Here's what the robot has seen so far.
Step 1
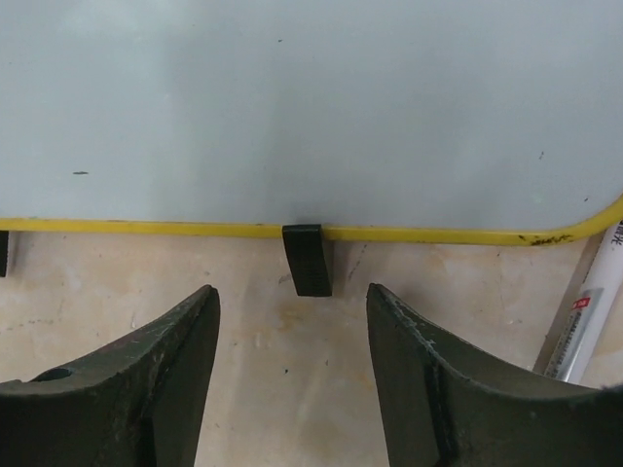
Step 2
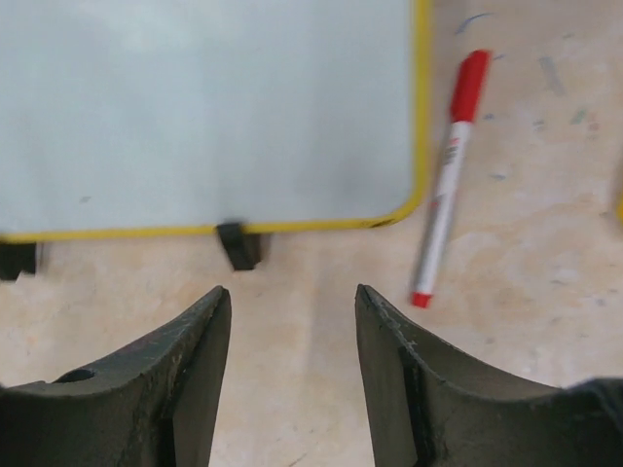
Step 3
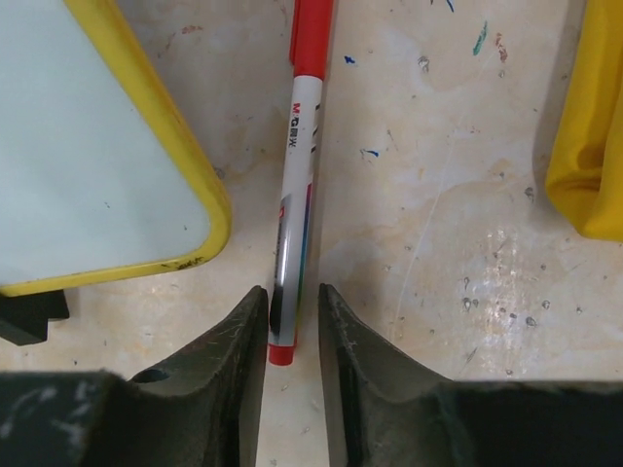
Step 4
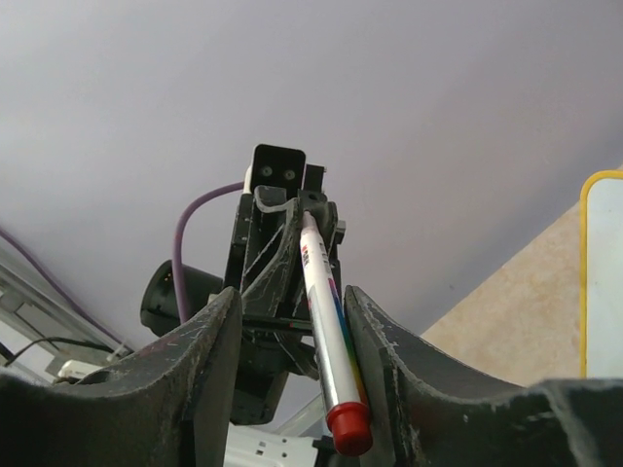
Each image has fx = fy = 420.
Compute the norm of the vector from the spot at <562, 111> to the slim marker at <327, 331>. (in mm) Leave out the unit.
733
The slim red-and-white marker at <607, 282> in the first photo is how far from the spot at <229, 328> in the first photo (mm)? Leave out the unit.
139
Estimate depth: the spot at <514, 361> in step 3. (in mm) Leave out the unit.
142
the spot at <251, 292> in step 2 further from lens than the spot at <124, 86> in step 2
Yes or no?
yes
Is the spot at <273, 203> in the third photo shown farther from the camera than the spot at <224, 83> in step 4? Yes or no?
no
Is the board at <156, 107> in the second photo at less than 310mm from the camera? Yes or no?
yes
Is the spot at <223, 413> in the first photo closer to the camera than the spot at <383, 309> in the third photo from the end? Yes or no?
no
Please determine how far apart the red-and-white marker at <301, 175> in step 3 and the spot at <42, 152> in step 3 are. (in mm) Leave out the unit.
77
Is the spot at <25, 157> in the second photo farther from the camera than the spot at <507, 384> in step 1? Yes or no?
yes
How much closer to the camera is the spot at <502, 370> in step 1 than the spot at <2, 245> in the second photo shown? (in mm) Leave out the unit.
174
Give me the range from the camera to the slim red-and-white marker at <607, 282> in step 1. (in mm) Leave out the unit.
140
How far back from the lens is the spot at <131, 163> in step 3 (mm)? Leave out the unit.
95
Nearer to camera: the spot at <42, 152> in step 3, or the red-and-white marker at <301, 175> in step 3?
spot at <42, 152> in step 3
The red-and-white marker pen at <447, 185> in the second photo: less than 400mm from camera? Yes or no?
yes
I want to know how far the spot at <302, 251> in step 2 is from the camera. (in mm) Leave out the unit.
241
